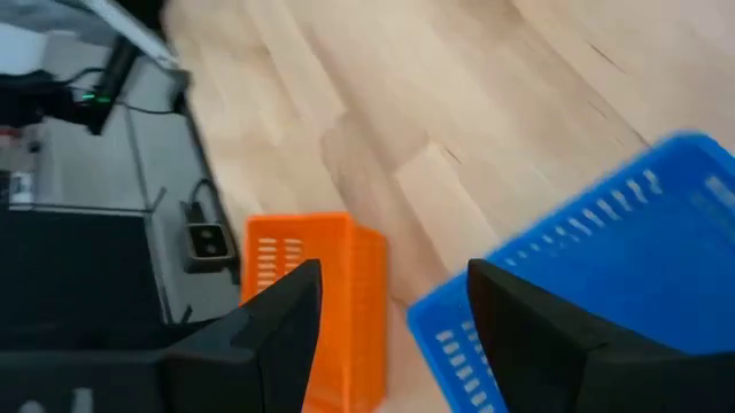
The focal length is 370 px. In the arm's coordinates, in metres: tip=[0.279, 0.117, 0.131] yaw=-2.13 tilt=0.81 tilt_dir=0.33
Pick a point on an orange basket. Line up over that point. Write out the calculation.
Orange basket: pixel (287, 239)
Where the gripper would land: (523, 263)
Offset right in the image ≈ -0.200 m
Offset up in the image ≈ 0.018 m
Image right, in the arm's axes = (cos(yaw), sin(yaw)) = (cos(-2.13), sin(-2.13)) = (-0.531, -0.848)
Image up, in the arm's axes = (-sin(yaw), cos(yaw)) = (0.848, -0.531)
Move = offset right × image right + offset up × image up = -0.200 × (-0.531, -0.848) + 0.018 × (0.848, -0.531) = (0.121, 0.160) m
New position = tip + move = (0.279, 0.117) + (0.121, 0.160) = (0.400, 0.277) m
Distance to move = √(0.121² + 0.160²) = 0.201 m
Lined up before the move (within 0.02 m)? 0.201 ≥ 0.02, so no
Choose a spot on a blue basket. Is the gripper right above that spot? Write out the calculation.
Blue basket: pixel (628, 252)
Where the gripper would land: (523, 263)
Offset right in the image ≈ 0.045 m
Offset up in the image ≈ 0.006 m
Image right, in the arm's axes = (cos(yaw), sin(yaw)) = (cos(-2.13), sin(-2.13)) = (-0.531, -0.848)
Image up, in the arm's axes = (-sin(yaw), cos(yaw)) = (0.848, -0.531)
Move = offset right × image right + offset up × image up = 0.045 × (-0.531, -0.848) + 0.006 × (0.848, -0.531) = (-0.019, -0.041) m
New position = tip + move = (0.279, 0.117) + (-0.019, -0.041) = (0.260, 0.076) m
Distance to move = √((-0.019)² + (-0.041)²) = 0.045 m
Lined up (within 0.02 m)? 0.045 ≥ 0.02, so no
